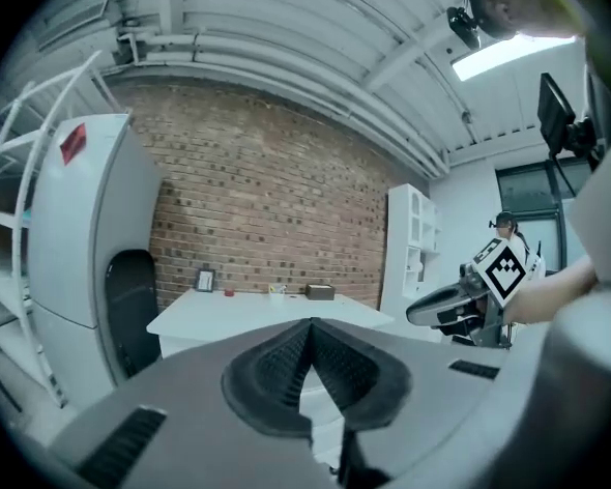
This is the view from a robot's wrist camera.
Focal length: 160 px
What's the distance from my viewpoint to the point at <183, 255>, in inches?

About 34.9 in.

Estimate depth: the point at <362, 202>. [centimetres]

About 150.2 cm.

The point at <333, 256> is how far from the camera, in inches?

About 53.5 in.

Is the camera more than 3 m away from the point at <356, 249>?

No.

